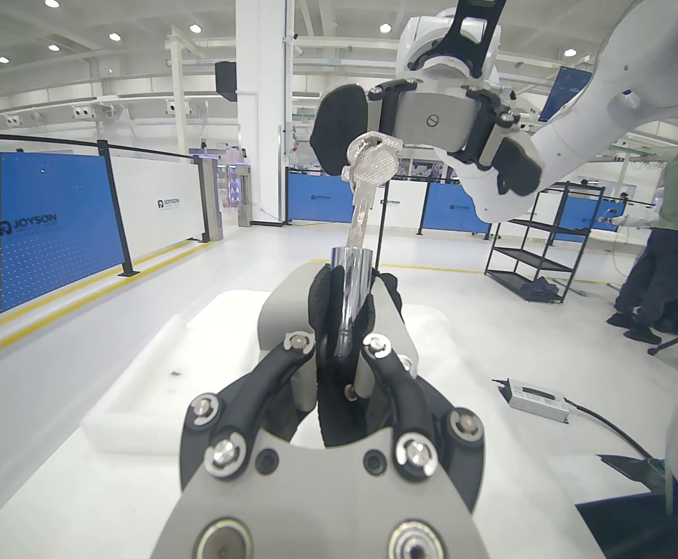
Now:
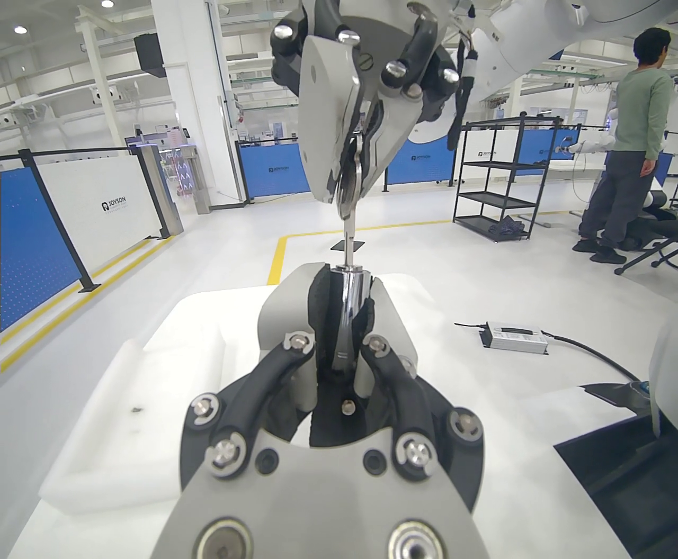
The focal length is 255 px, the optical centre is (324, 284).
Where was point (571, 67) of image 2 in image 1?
[623, 142]
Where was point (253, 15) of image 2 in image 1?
[323, 59]
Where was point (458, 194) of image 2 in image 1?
[494, 247]
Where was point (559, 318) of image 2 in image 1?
[585, 389]
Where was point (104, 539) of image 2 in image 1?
[127, 479]
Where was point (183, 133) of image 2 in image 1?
[241, 153]
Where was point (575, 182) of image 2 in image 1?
[616, 255]
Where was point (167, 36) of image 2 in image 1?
[244, 66]
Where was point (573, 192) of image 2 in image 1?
[613, 265]
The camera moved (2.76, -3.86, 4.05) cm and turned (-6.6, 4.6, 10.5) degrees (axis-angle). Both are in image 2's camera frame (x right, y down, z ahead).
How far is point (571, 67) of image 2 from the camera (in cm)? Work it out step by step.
Match in image 1: (623, 142)
Lens distortion: too large to triangulate
Estimated depth ≈ 450.0 cm
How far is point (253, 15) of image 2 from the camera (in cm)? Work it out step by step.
Match in image 1: (323, 59)
Lens distortion: too large to triangulate
Estimated depth ≈ 424.1 cm
